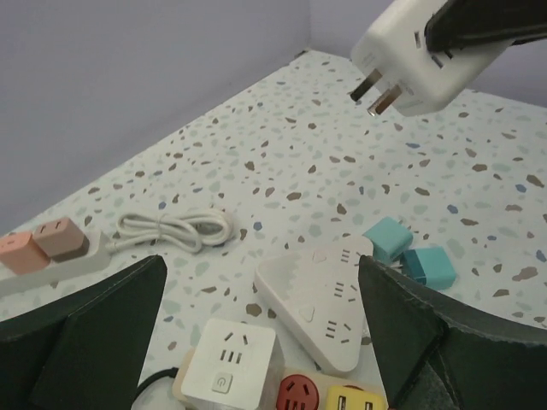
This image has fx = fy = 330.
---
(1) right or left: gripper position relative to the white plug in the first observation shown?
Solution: left
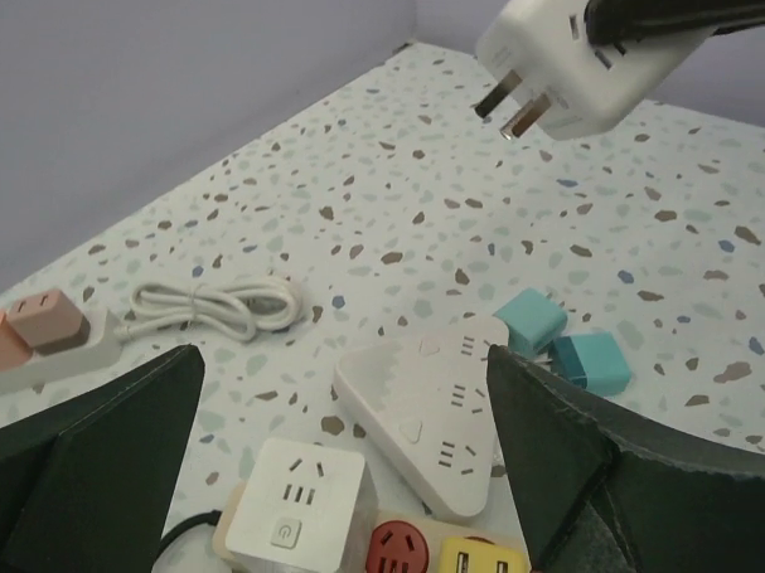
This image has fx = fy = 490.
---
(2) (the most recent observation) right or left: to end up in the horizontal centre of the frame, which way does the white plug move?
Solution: left
